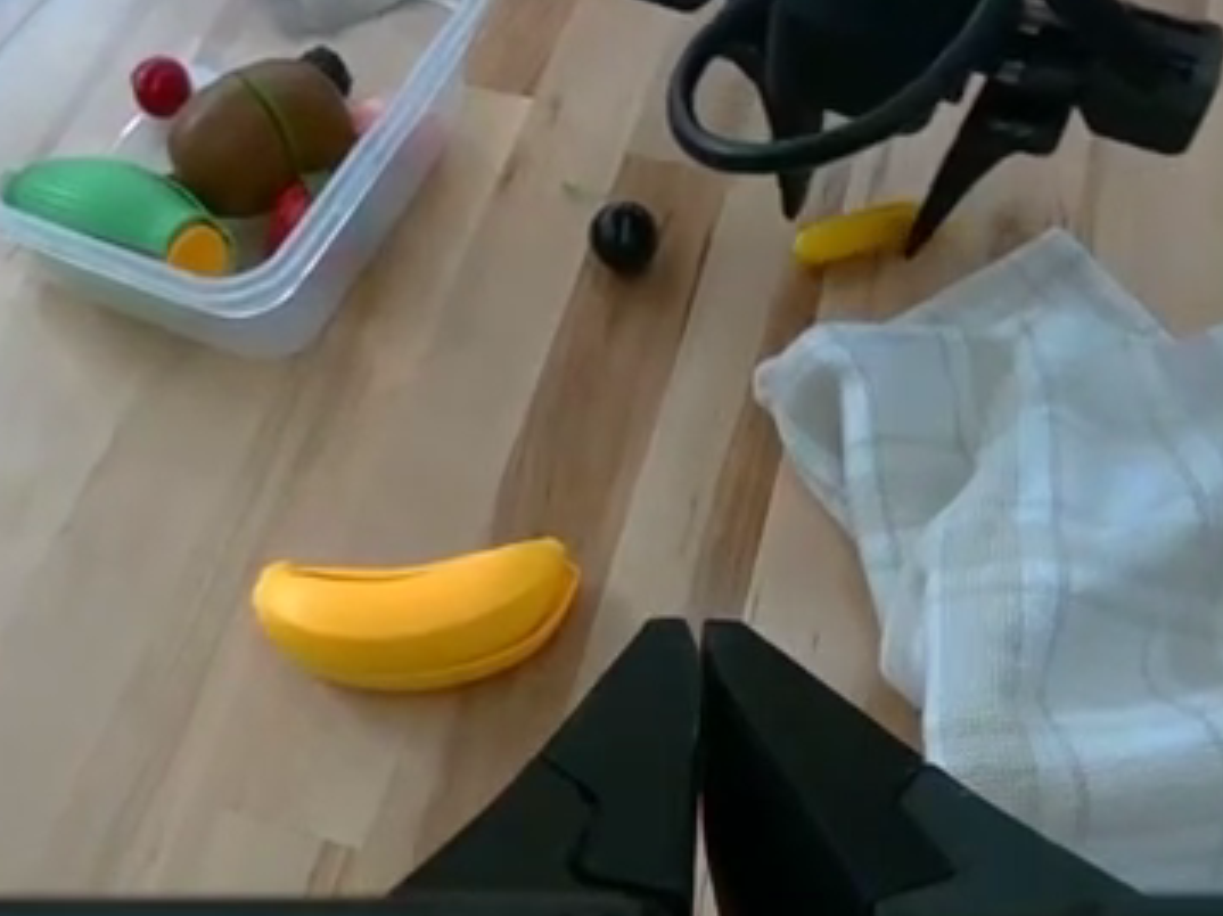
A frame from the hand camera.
Which side border of the image, left or right, has less space between it and the red berry at 162,76?
a. right
b. left
b
If the camera image is displayed rotated a half-turn, which side, right or left, would the red berry at 162,76 be on relative to the banana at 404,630?
a. left
b. right
b
If I poke the left side of the small round black berry at 623,230, as seen in the image, does it move closer to the banana?
a. no
b. yes
a
If the photo is rotated 90 degrees clockwise, which ends up farther left: the small round black berry at 623,230 or the banana?
a. the banana
b. the small round black berry
a
